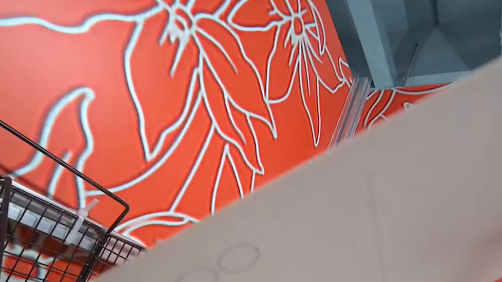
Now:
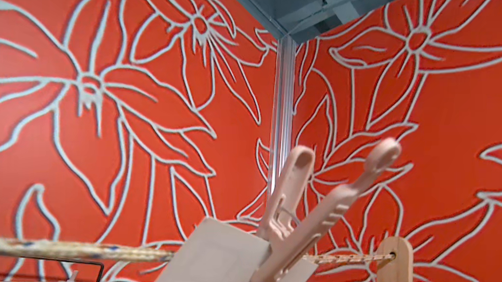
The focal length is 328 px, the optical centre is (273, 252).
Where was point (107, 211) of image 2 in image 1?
[149, 156]
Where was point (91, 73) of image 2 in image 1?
[187, 10]
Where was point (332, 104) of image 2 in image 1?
hidden
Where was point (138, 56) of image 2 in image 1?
[236, 20]
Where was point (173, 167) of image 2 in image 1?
[228, 145]
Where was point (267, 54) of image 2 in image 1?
[342, 86]
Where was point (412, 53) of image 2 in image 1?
hidden
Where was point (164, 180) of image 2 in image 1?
[215, 154]
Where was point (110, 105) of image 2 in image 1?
[193, 51]
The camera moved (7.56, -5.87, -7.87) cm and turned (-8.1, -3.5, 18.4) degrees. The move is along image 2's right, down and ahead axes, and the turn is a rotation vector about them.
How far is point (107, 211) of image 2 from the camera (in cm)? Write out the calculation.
Same point in image 1: (149, 156)
Lens distortion: small, but non-square pixels can throw off triangulation
Estimated depth ≈ 47.2 cm
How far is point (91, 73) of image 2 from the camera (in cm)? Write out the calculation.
Same point in image 1: (187, 10)
Lens distortion: small, but non-square pixels can throw off triangulation
Estimated depth ≈ 44.8 cm
